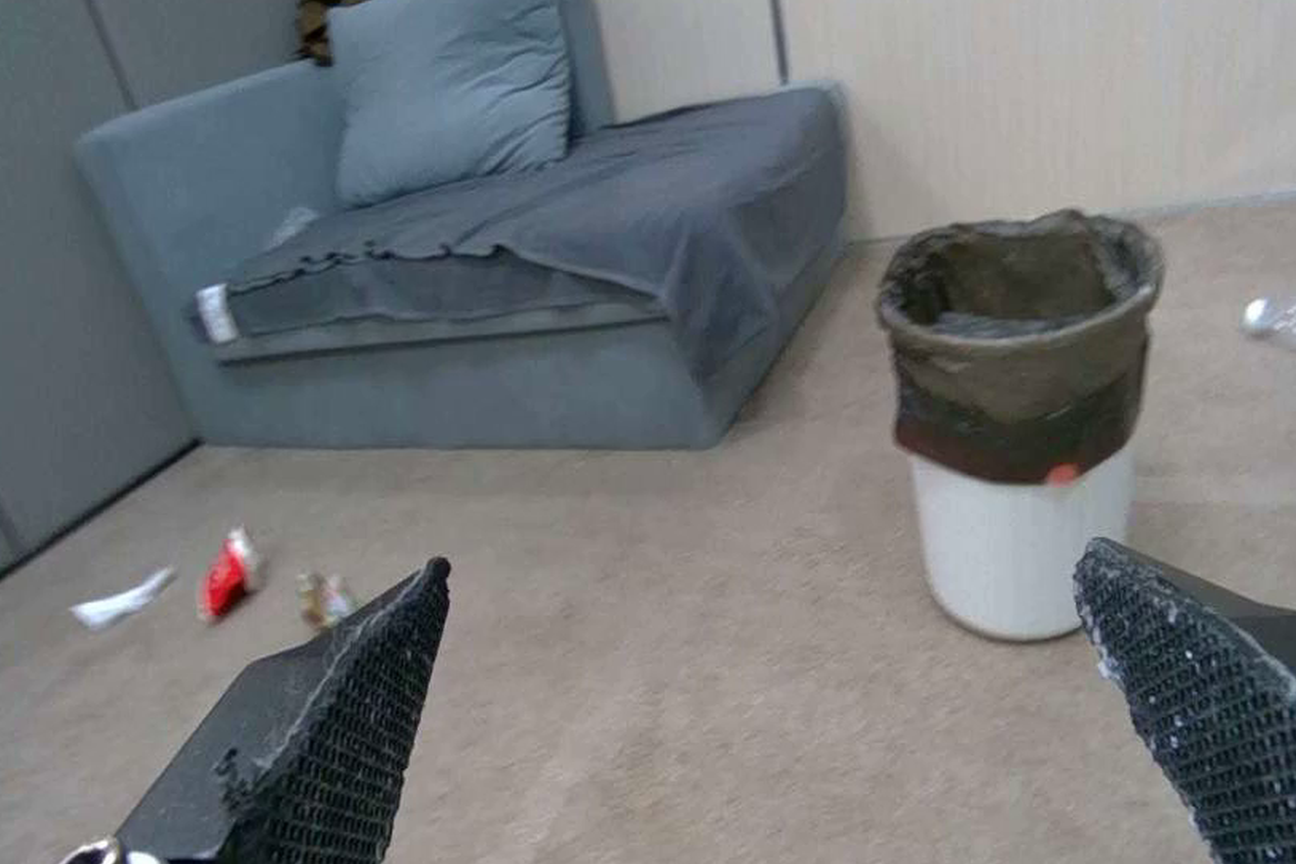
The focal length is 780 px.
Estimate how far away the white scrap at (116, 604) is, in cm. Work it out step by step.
Physical span ≈ 14.1 cm
Opposite edges: (78, 621), (169, 583)
Span in the image = √((169 - 78)² + (621 - 583)²) = 99 px
Distance = focal length × physical span / span in the image = 780 × 14.1 / 99 = 111.1 cm
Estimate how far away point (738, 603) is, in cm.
88.8
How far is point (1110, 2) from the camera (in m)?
1.352
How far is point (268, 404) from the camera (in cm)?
156.5
